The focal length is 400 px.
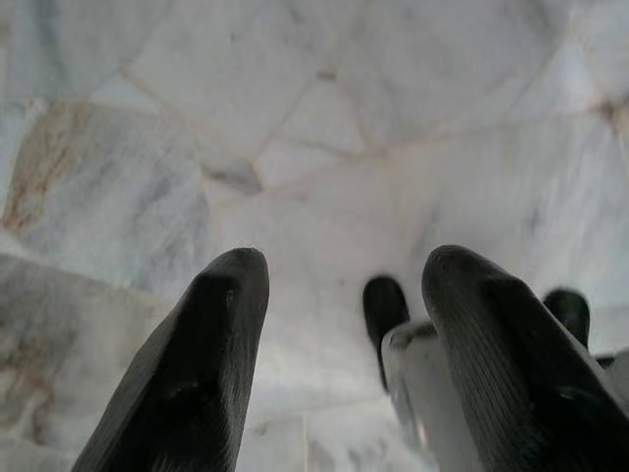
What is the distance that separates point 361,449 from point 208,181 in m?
0.535

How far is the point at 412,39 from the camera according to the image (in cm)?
68.9

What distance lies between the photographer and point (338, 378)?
676 millimetres

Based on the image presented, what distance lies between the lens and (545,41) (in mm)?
665

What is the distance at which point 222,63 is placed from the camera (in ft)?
2.410

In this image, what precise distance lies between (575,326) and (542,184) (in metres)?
0.233

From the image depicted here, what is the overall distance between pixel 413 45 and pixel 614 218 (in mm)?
440

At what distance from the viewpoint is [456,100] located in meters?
0.674

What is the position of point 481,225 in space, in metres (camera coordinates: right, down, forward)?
(0.272, -0.023, 0.660)

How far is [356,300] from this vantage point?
2.220 ft

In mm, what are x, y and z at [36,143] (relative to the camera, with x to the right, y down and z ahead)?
(-560, -193, 785)

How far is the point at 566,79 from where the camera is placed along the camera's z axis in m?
0.658

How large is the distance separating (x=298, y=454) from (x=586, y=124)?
73.6 cm

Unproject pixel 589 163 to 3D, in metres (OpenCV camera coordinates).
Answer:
(0.446, -0.125, 0.647)

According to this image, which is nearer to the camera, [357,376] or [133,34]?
[357,376]

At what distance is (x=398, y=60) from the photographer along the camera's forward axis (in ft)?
2.264

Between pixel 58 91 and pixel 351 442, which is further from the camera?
pixel 58 91

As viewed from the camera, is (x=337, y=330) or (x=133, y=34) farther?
(x=133, y=34)

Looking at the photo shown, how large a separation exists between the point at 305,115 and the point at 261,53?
0.146 m

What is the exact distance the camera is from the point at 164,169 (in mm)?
733

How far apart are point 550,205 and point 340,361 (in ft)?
1.428
